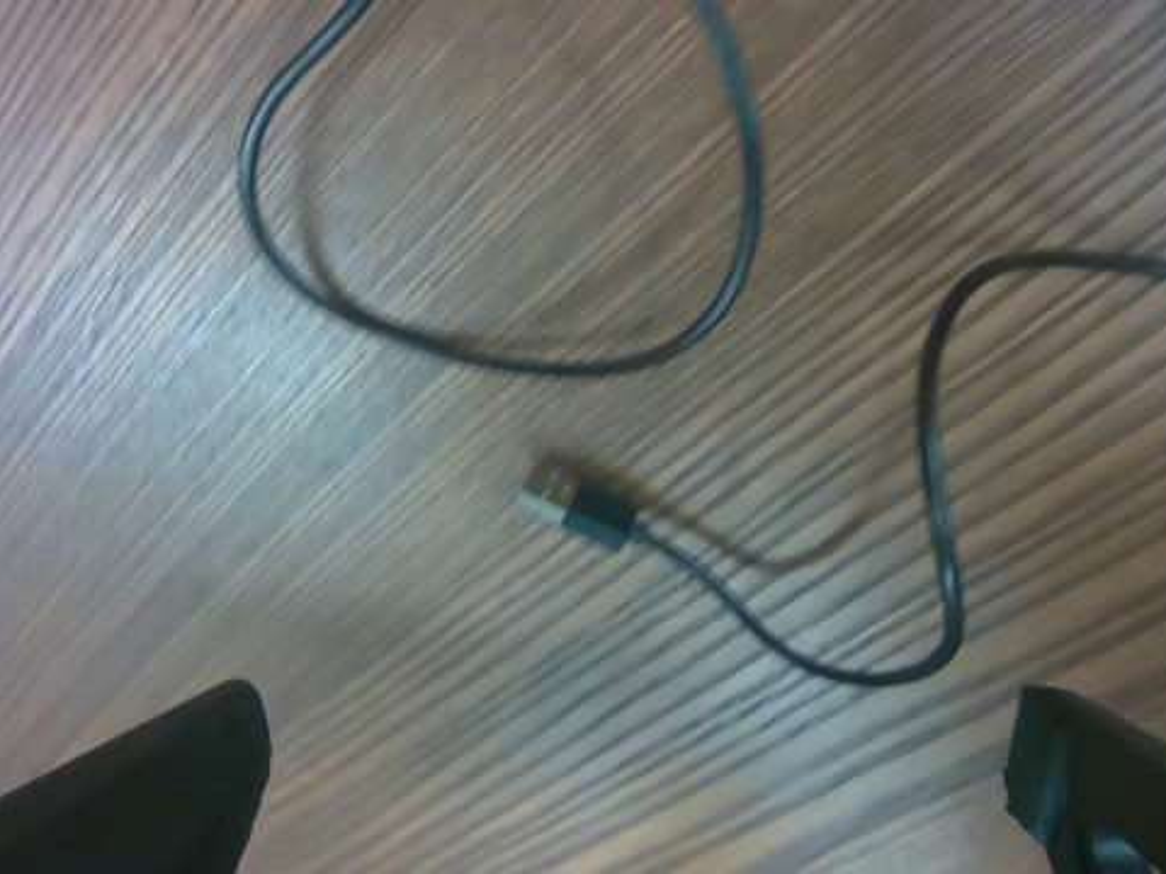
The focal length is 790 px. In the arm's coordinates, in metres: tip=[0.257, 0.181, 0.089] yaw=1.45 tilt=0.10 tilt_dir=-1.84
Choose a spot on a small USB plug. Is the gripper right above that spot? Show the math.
Small USB plug: pixel (564, 498)
Going straight down, the gripper lands at: (696, 407)
Gap right in the image ≈ -0.031 m
Gap up in the image ≈ -0.023 m
Image right, in the arm's axes = (cos(yaw), sin(yaw)) = (cos(1.45), sin(1.45)) = (0.121, 0.993)
Image up, in the arm's axes = (-sin(yaw), cos(yaw)) = (-0.993, 0.121)
Move = gap right · image right + gap up · image up = -0.031 · (0.121, 0.993) + (-0.023) · (-0.993, 0.121) = (0.019, -0.034) m
Goal = tip + move = (0.257, 0.181) + (0.019, -0.034) = (0.276, 0.147) m
Length of the move = √(0.019² + (-0.034)²) = 0.039 m
Lined up (within 0.02 m)? 0.039 ≥ 0.02, so no
